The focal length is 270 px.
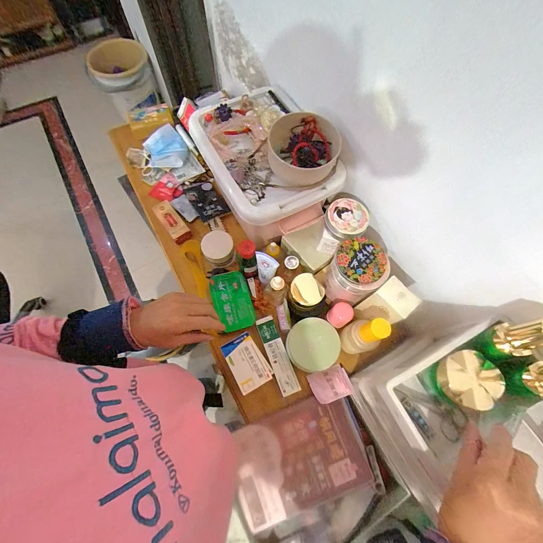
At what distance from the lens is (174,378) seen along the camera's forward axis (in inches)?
13.78

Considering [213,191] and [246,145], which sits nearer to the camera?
[246,145]

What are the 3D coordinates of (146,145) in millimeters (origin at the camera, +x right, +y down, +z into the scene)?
(-303, -305, 650)

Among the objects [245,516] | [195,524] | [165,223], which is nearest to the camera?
[195,524]

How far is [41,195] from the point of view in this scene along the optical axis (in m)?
1.683

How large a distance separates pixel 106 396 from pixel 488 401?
0.390 m

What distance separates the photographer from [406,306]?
14.77 inches

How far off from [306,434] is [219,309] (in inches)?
10.00

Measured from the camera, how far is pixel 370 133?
40.5 centimetres

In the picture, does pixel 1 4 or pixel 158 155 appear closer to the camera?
pixel 158 155

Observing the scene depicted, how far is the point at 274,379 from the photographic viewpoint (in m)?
0.458

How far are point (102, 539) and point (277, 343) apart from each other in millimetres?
334

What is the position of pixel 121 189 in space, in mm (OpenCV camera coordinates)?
(-955, -520, 1710)

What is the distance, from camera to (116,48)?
1334 millimetres

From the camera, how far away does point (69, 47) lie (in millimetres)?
1518

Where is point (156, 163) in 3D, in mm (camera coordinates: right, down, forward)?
(-267, -249, 624)

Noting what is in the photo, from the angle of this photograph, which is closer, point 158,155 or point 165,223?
point 165,223

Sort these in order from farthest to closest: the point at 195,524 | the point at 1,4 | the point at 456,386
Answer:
the point at 1,4
the point at 456,386
the point at 195,524

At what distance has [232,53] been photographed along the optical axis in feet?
2.104

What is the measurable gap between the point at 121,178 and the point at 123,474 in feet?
6.017

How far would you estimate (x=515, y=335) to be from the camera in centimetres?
28.9

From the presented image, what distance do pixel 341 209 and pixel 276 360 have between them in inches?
10.91

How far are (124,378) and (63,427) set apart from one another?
7.0 cm
